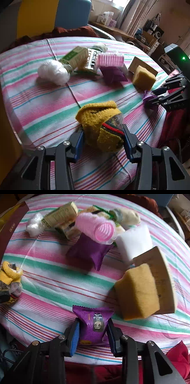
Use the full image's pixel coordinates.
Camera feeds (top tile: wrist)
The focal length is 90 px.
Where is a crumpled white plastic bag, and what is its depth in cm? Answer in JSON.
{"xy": [53, 71], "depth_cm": 14.1}
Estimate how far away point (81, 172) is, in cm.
9.7
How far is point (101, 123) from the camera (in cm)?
9.7
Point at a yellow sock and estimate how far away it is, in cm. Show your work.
Pixel: (98, 117)
Edges: (83, 130), (122, 124)
Span in the image = √((122 − 83)² + (130 − 124)²) = 39 px
Real span ≈ 4.7 cm
Depth = focal length × real span / span in the image = 90 × 4.7 / 39 = 10.8 cm
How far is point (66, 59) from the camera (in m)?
0.166
